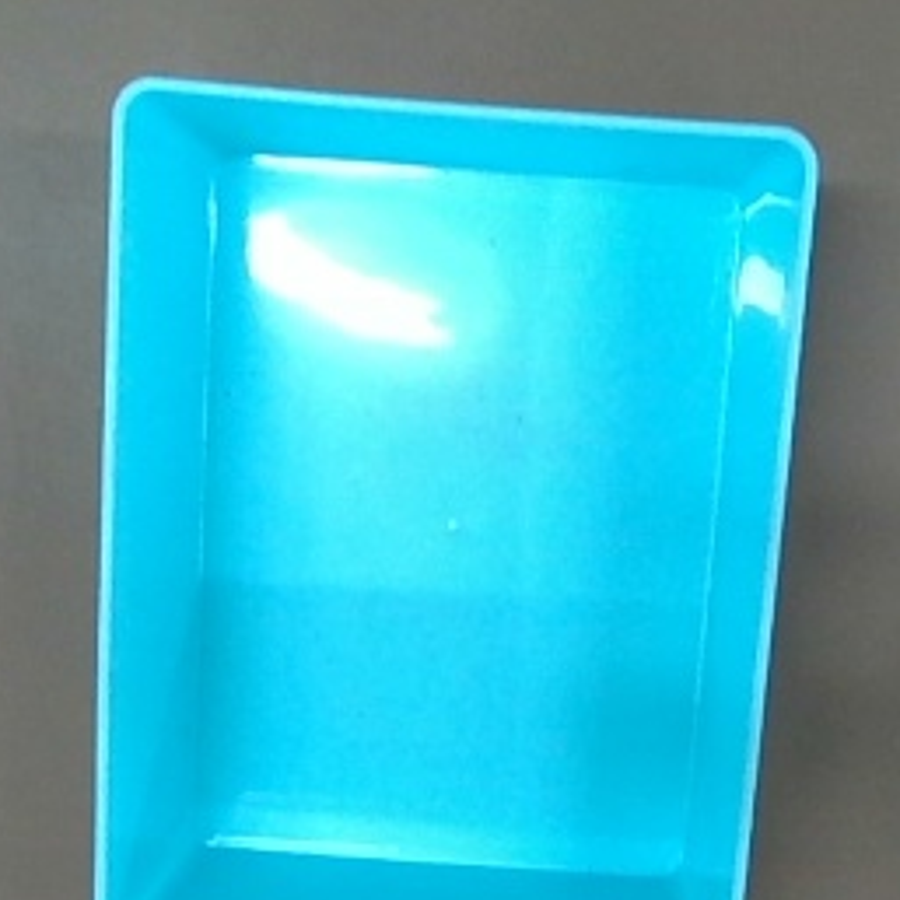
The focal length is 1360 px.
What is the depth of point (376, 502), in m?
0.58
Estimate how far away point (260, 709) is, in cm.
59.6
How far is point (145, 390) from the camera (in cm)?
50.2
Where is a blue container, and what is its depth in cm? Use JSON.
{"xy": [446, 562], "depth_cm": 58.7}
